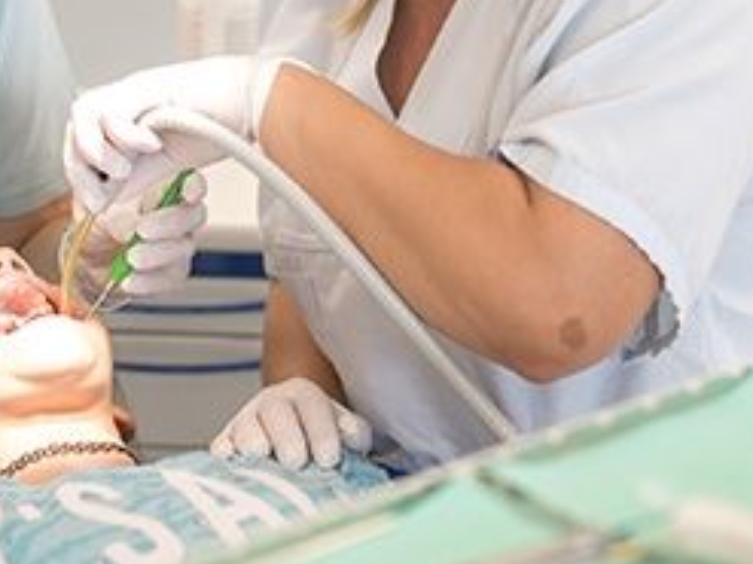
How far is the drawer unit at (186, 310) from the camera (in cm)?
218.2
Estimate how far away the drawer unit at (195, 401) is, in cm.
218.9
